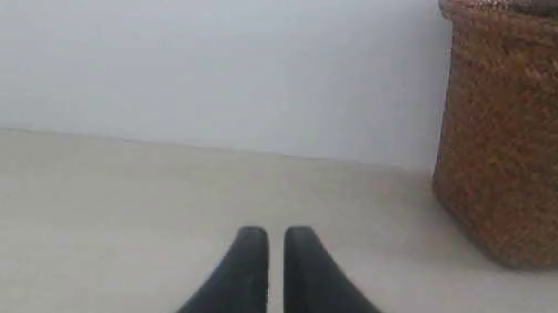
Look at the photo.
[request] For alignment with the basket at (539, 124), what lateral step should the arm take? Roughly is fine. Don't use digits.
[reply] Two hundred six millimetres right.
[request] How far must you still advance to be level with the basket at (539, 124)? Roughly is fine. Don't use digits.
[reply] Three hundred nineteen millimetres.
